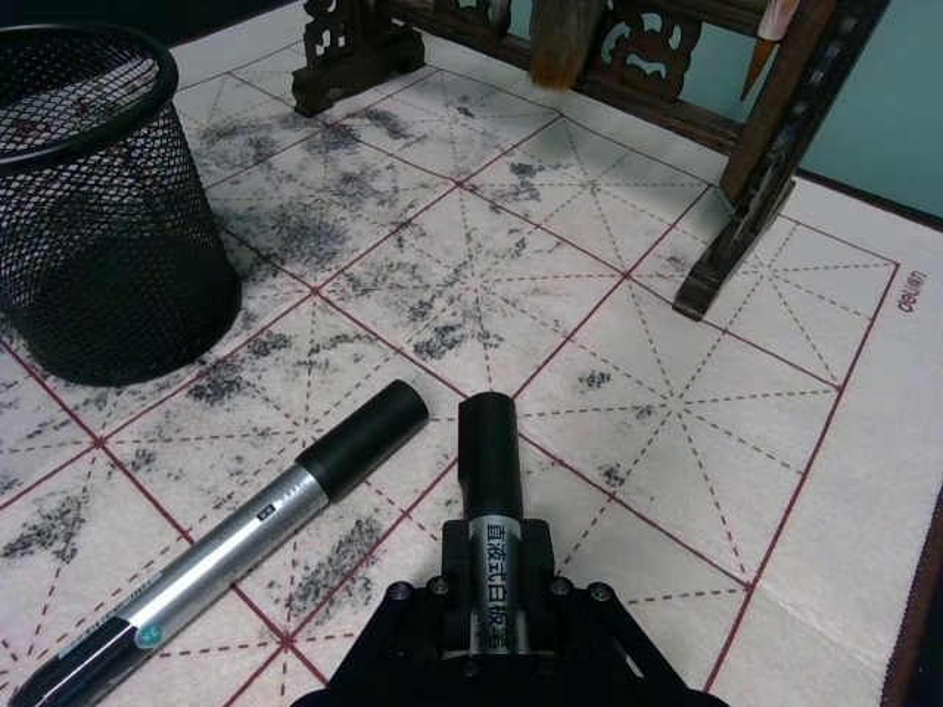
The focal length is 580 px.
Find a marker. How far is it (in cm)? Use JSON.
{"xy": [90, 669], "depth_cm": 14.6}
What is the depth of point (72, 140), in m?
0.15
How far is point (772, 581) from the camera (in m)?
0.18
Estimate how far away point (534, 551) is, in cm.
15.1
